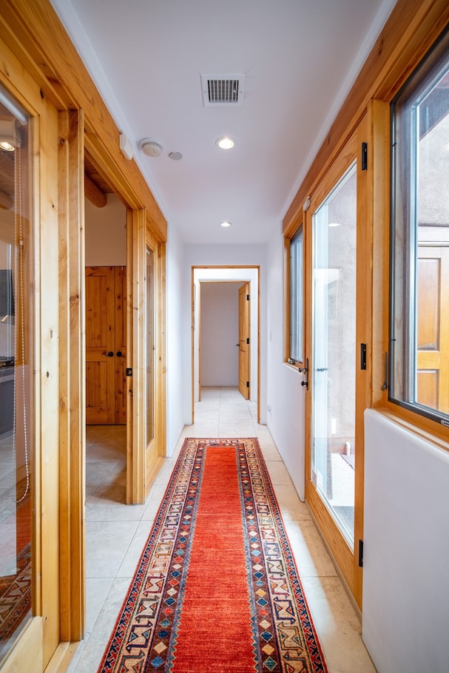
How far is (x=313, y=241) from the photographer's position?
2.14 m

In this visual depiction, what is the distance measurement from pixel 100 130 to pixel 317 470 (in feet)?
7.37

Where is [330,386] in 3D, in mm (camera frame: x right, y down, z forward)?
(629, 296, 1881)

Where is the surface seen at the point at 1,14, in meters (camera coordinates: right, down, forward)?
(-0.61, -0.88, 0.86)

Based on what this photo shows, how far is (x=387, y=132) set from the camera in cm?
121

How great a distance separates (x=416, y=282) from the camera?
1.10 m

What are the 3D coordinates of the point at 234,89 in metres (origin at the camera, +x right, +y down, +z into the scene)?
(0.05, -1.15, 1.46)

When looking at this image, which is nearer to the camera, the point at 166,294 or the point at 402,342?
the point at 402,342

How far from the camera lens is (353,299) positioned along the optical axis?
152cm

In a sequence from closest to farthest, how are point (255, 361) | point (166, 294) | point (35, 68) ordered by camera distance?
1. point (35, 68)
2. point (166, 294)
3. point (255, 361)

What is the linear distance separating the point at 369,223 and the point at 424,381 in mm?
642

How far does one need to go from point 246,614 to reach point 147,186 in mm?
2583

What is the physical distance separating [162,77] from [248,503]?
256 cm

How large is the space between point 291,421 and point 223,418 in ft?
6.63

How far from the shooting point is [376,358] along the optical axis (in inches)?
48.7

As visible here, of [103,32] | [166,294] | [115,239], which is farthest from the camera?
[115,239]

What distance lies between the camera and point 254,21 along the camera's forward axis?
1.13 meters

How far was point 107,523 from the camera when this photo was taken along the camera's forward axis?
81.8 inches

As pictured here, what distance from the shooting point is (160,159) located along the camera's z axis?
2.09 metres

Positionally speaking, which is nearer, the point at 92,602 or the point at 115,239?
the point at 92,602

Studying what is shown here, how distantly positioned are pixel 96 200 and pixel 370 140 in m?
3.20

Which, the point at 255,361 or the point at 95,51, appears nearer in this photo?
the point at 95,51

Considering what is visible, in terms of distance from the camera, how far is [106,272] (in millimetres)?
4142
